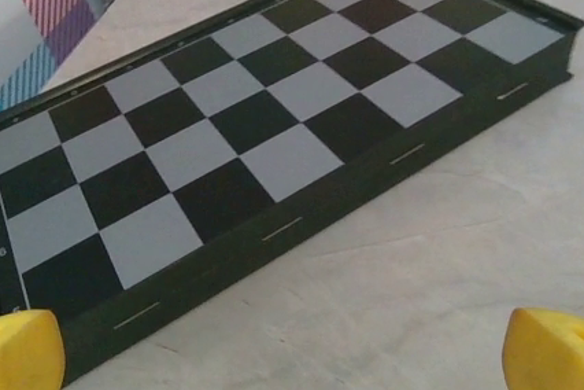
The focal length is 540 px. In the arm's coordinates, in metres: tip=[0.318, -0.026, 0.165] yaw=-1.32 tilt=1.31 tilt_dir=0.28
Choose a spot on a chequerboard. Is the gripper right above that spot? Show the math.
Chequerboard: pixel (258, 135)
Going straight down, the gripper lands: below the picture
Error right in the picture ≈ -0.024 m
Error up in the picture ≈ 0.176 m
Picture right, in the arm's axes = (cos(yaw), sin(yaw)) = (cos(-1.32), sin(-1.32)) = (0.248, -0.969)
Picture up, in the arm's axes = (-sin(yaw), cos(yaw)) = (0.969, 0.248)
Move = error right × picture right + error up × picture up = -0.024 × (0.248, -0.969) + 0.176 × (0.969, 0.248) = (0.165, 0.067) m
Target = tip + move = (0.318, -0.026) + (0.165, 0.067) = (0.483, 0.041) m
Distance to move = √(0.165² + 0.067²) = 0.178 m
Lined up (within 0.02 m)? 0.178 ≥ 0.02, so no
